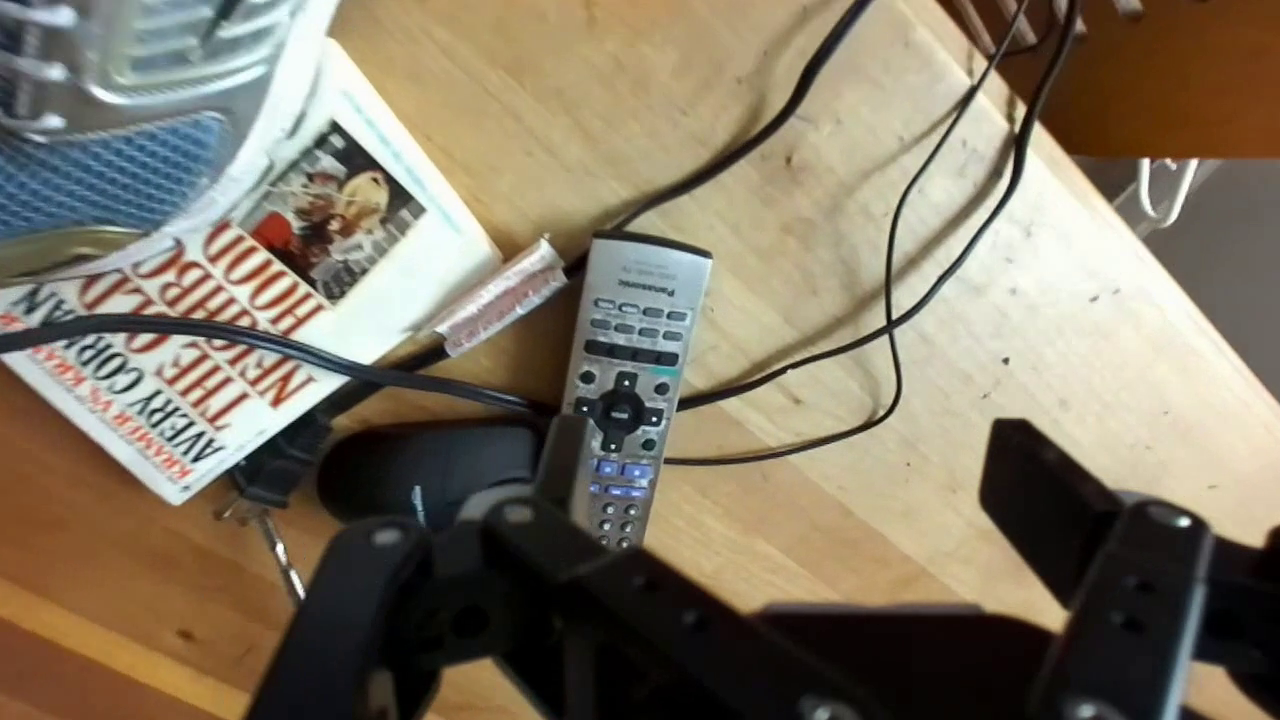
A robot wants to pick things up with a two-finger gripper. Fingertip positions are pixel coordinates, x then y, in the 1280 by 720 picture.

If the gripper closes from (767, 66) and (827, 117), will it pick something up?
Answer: Yes

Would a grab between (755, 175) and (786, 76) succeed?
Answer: No

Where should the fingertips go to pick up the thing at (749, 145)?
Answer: [[751, 95], [801, 144]]

